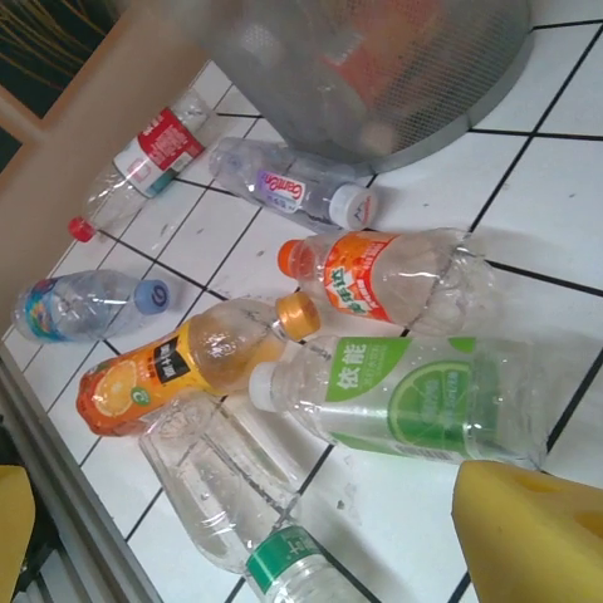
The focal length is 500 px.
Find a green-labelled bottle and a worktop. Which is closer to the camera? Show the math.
Green-labelled bottle: at (420, 402), depth ≈ 23.3 cm
Worktop: at (570, 214), depth ≈ 29.0 cm
Depths: 23.3 < 29.0
Closer: green-labelled bottle
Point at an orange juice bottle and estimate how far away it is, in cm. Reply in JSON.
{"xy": [168, 371], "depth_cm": 35.2}
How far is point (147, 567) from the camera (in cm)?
34.9
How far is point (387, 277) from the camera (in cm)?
27.8
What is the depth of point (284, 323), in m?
0.327
